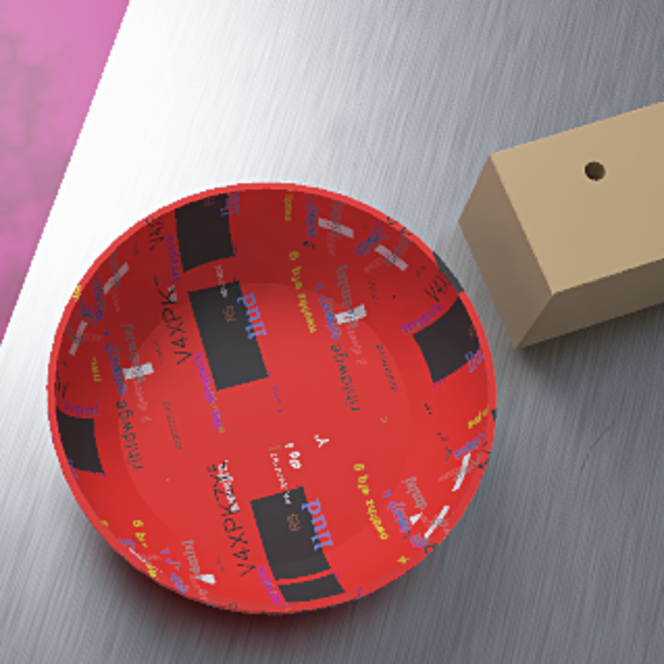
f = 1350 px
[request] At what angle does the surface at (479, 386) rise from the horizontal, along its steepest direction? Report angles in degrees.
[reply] 81°
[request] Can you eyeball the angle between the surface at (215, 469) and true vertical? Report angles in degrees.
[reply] 90°
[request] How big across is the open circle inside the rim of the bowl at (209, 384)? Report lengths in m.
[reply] 0.131 m
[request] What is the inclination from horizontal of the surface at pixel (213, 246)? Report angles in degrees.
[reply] 54°
